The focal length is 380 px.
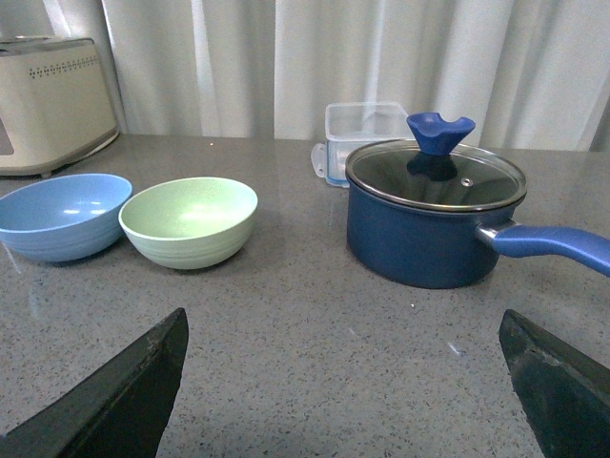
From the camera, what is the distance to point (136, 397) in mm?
75

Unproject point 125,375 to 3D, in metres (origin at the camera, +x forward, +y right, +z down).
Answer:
(0.073, -0.035, 0.027)

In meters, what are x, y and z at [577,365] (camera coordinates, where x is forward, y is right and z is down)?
(0.077, 0.055, 0.027)

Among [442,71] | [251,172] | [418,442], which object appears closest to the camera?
[418,442]

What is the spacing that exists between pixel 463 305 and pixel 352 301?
98 millimetres

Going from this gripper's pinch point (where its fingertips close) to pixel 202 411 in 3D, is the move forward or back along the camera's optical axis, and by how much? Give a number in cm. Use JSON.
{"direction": "forward", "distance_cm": 14.6}

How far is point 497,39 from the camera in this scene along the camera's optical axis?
0.618 metres

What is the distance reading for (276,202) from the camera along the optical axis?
0.507m

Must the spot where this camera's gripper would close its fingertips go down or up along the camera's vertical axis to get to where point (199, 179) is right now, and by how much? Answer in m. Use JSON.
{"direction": "up", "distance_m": 0.084}

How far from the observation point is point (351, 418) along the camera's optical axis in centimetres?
24.2

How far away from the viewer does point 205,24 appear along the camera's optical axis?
64.2 cm

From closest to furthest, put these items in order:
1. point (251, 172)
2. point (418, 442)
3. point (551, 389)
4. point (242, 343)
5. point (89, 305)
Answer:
point (551, 389) → point (418, 442) → point (242, 343) → point (89, 305) → point (251, 172)

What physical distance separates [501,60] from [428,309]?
1.794 feet

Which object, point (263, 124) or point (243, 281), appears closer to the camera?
point (243, 281)

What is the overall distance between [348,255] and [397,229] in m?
0.085

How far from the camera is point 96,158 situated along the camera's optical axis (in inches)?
25.93

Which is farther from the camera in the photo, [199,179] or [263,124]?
[263,124]

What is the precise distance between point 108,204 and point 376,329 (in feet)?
1.106

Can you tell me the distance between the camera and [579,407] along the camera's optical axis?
7.5cm

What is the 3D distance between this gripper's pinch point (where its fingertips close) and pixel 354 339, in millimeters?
210

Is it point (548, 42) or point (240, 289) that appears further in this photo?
point (548, 42)

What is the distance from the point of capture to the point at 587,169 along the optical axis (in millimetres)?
613

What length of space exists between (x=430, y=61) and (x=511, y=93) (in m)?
0.159

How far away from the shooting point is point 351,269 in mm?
379

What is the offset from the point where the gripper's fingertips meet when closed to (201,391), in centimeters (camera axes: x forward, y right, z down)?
(15.8, -7.9, 8.6)

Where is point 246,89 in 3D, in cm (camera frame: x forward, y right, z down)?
(70.7, -11.0, -27.0)

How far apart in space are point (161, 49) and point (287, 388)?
0.669m
